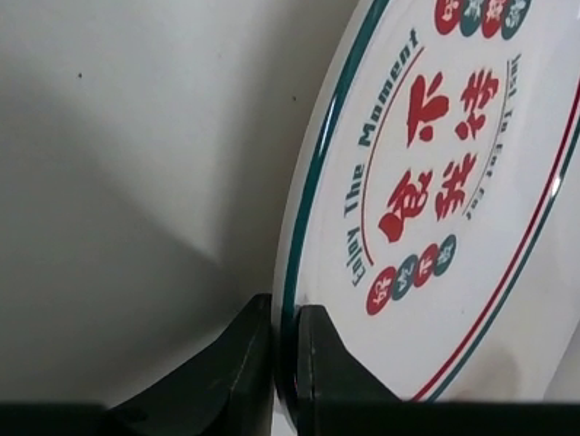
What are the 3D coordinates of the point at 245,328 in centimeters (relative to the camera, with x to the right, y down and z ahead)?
(-0.9, 2.3, 11.7)

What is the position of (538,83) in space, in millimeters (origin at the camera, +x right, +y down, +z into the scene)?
(102, -55, 233)

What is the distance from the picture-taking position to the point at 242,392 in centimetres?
8.5

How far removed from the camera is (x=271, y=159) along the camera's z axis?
0.426ft

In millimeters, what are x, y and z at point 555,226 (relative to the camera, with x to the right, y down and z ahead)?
(187, 6, 395)

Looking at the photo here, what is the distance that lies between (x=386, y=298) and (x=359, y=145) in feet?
0.226

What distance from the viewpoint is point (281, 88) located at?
0.409ft

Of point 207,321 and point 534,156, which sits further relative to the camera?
point 534,156

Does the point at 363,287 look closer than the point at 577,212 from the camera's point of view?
Yes

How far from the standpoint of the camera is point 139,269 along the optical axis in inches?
4.39

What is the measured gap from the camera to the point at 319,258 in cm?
15.1

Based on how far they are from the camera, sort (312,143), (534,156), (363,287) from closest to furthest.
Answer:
(312,143)
(363,287)
(534,156)

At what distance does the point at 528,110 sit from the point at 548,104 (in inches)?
0.77

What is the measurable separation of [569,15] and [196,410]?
0.220 m

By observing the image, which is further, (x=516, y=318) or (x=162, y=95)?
(x=516, y=318)

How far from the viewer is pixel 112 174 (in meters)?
0.101

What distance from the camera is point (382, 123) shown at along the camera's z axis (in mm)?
153

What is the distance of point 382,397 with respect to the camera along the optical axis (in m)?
0.081

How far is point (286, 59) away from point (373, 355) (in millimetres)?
119

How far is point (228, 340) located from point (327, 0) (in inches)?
2.97

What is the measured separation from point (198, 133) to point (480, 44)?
0.365 feet

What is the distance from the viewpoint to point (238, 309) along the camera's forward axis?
14.1cm

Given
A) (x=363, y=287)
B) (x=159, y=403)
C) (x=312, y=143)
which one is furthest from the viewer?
(x=363, y=287)
